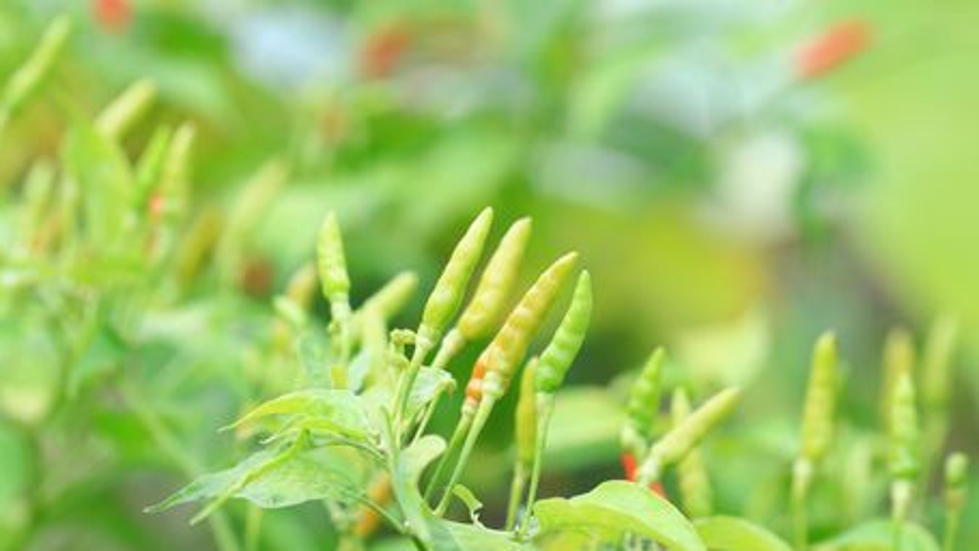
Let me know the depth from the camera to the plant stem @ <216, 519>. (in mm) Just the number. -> 678
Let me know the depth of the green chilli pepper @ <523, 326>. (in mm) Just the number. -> 531
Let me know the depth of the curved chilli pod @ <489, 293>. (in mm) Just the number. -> 538
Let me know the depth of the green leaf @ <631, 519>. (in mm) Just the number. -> 513
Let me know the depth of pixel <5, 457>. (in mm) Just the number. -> 694
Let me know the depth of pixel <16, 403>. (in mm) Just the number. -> 722
